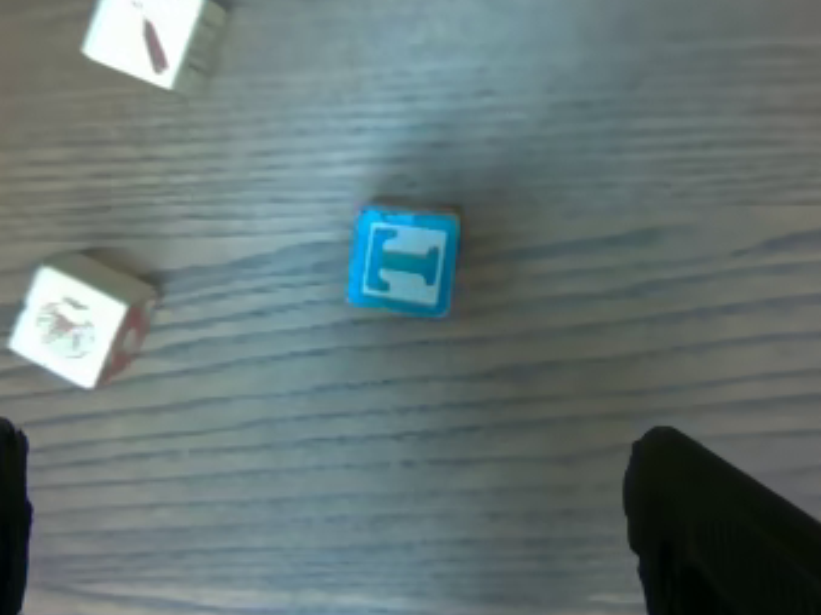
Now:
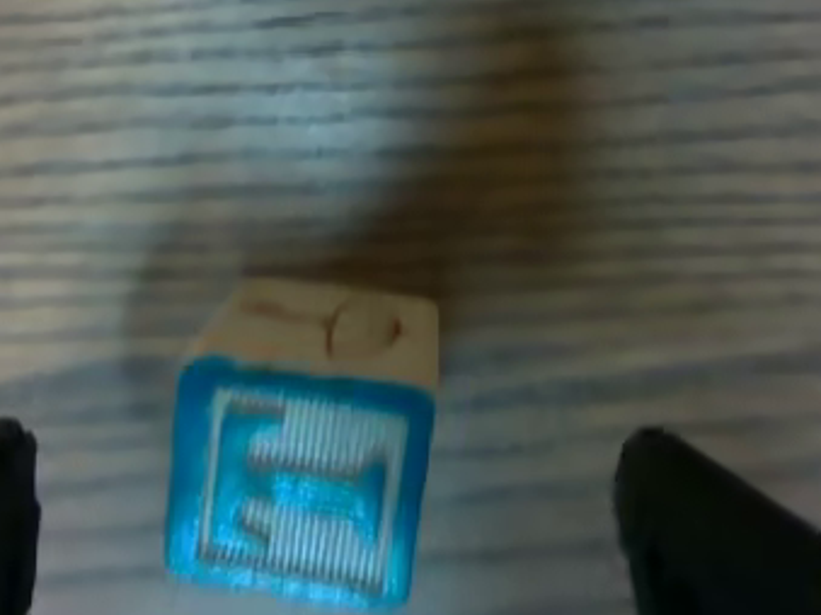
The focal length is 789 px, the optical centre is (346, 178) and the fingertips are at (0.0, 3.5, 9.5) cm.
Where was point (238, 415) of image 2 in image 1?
[379, 233]
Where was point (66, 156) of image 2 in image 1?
[288, 146]
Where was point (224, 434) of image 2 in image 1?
[373, 240]
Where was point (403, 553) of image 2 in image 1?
[443, 292]
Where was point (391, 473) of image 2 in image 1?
[439, 256]
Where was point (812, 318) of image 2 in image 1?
[630, 219]
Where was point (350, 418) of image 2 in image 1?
[423, 234]
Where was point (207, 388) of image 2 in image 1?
[368, 221]
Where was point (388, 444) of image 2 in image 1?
[438, 244]
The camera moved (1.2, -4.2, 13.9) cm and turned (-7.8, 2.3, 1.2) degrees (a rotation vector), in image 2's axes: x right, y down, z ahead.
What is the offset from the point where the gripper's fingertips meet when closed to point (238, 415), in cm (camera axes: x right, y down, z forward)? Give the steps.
In image 1: (379, 233)
Lens distortion: small
Without the rotation = (379, 233) rotated by (7.8, -2.3, -1.2) degrees = (347, 125)
Parallax in y = 125 − 415 = -290 px
Pixels from centre = 125 − 178 = -53 px
Depth = (focal length × move down − pixels from centre × move ahead) / parallax = (789 × (-4.2) − (-53) × 13.9) / (-290) = (-3313.8 − (-736.7)) / (-290) = -2577.1 / (-290) = 8.9 cm
Right of the camera = (x − centre x) × depth / focal length = (238 − 346) × 8.9 / 789 = -1.2 cm
Down from the camera = (y − centre y) × depth / focal length = (415 − 178) × 8.9 / 789 = 2.7 cm
Offset = (right, down, depth) − fingertips = (-1.2, 2.7, 8.9) − (0.0, 3.5, 9.5) = (-1.2, -0.8, -0.6) cm
Between the fingers? yes
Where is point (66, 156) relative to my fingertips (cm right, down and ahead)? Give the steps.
In image 1: (288, 146)
Lens distortion: small
Without the rotation = (288, 146) rotated by (7.8, -2.3, -1.2) degrees = (253, 38)
Parallax in x = 253 − 66 = 187 px
Pixels from centre = 253 − 346 = -93 px
Depth = (focal length × move right − pixels from centre × move ahead) / parallax = (789 × 1.2 − (-93) × 13.9) / 187 = (946.8 − (-1292.7)) / 187 = 2239.5 / 187 = 12.0 cm
Right of the camera = (x − centre x) × depth / focal length = (66 − 346) × 12.0 / 789 = -4.3 cm
Down from the camera = (y − centre y) × depth / focal length = (156 − 178) × 12.0 / 789 = -0.3 cm
Offset = (right, down, depth) − fingertips = (-4.3, -0.3, 12.0) − (0.0, 3.5, 9.5) = (-4.3, -3.8, 2.5) cm
Between the fingers? no
